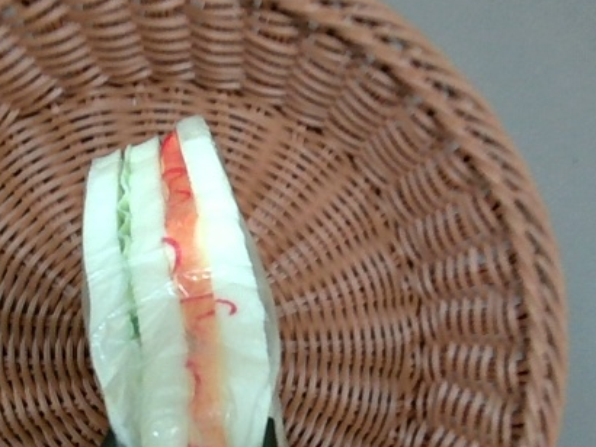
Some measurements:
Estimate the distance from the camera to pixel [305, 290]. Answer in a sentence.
Seen from the camera, pixel [305, 290] lies at a depth of 23.5 cm.
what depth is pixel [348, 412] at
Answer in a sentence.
Pixel [348, 412] has a depth from the camera of 23.9 cm.
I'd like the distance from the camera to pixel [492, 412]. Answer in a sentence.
Pixel [492, 412] sits 21.9 cm from the camera.
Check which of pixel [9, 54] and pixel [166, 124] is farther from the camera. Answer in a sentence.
Of pixel [9, 54] and pixel [166, 124], the one with the larger depth is pixel [166, 124].
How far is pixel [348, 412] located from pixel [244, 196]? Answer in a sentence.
The estimated distance from pixel [244, 196] to pixel [348, 412] is 10.2 cm.
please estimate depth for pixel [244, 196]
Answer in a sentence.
The picture puts pixel [244, 196] at a depth of 23.1 cm.
